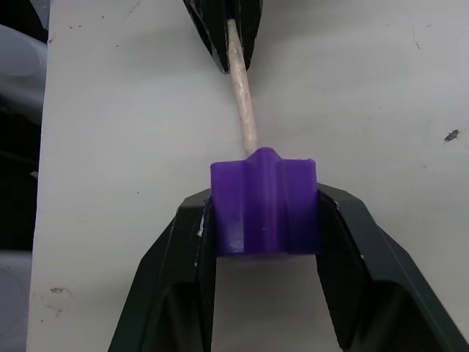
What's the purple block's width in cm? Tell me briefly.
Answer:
Just about 2.9cm.
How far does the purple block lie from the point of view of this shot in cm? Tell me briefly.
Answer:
Maybe 7.7cm.
